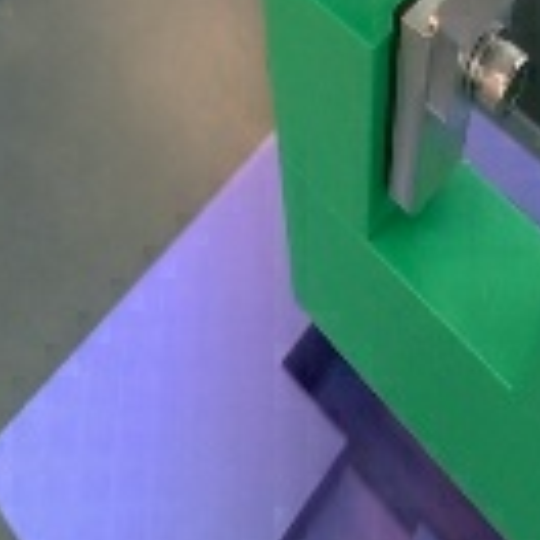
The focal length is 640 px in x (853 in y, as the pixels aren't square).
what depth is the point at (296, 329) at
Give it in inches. Somewhere near 10.0 in.
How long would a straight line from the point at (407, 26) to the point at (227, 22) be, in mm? Roughly 306 mm.
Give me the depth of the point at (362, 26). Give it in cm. Its depth is about 11.2 cm.
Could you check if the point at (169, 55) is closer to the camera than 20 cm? nope
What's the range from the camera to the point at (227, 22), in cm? It's about 39.9 cm away.
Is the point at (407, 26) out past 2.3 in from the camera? yep
